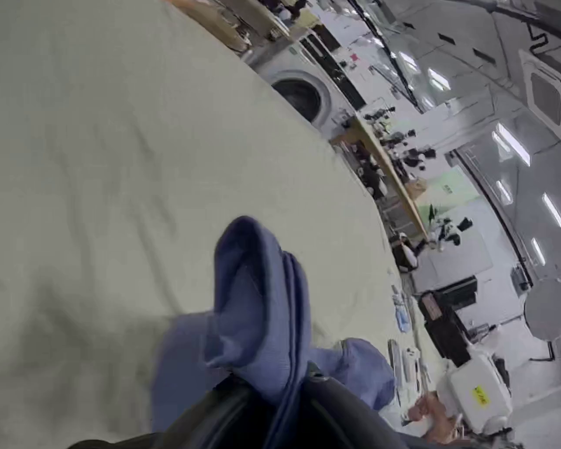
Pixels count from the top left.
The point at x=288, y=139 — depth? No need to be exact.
72 cm
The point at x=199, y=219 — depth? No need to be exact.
31 cm
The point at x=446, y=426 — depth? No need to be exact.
22 cm
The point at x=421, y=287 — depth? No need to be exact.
445 cm
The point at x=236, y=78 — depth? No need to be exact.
66 cm
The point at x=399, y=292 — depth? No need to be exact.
100 cm
